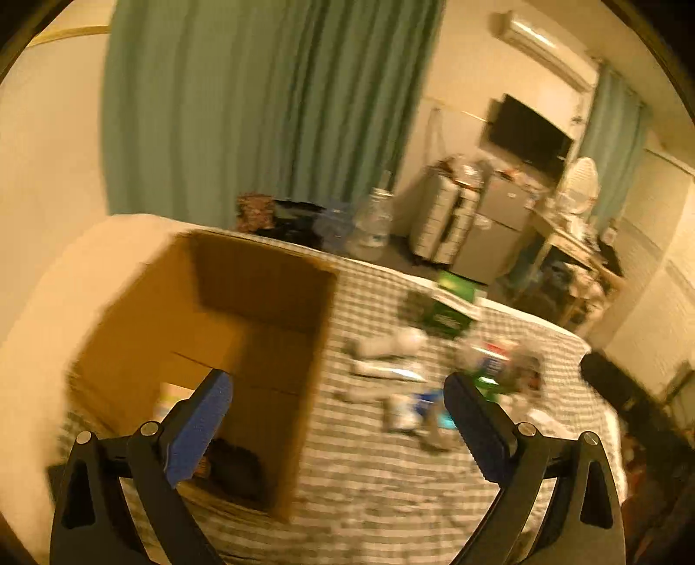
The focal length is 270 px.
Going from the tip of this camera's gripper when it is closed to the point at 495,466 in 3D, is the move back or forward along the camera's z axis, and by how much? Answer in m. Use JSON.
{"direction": "back", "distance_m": 0.072}

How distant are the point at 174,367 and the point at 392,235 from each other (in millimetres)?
1921

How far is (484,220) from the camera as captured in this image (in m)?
1.477

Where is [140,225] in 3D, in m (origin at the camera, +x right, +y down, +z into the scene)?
(-0.486, -0.176, 0.516)

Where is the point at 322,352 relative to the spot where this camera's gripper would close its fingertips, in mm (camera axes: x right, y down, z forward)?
(-12, 12, 91)

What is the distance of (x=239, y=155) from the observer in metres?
1.306

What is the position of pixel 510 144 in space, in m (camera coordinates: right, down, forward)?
(1.243, -1.089, 1.389)

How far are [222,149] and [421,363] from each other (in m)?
1.190

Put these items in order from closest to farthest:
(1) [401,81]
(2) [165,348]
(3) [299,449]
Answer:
(3) [299,449] < (2) [165,348] < (1) [401,81]

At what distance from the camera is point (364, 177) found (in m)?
1.883

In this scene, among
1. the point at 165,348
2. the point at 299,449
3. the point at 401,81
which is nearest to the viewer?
the point at 299,449

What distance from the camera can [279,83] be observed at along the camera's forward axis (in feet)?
4.278

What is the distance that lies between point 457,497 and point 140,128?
1120 millimetres

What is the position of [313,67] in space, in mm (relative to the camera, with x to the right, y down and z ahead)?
(-166, -1613, 1365)

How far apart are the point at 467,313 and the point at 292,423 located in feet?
1.045

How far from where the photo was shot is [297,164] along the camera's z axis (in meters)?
1.863

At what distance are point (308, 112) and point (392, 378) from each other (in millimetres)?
1928

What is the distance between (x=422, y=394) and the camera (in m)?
0.346

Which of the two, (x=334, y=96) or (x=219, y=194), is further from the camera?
(x=334, y=96)

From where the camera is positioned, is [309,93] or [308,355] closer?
[308,355]

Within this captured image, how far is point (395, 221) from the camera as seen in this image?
2.003 m

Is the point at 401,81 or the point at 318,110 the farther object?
the point at 318,110

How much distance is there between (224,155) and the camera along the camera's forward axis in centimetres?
104.5

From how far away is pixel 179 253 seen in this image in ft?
0.989

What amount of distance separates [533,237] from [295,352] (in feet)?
6.809

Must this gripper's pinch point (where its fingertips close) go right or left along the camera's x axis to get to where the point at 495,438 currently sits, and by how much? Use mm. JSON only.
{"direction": "right", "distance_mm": 49}

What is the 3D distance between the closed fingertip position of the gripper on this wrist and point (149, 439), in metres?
0.093
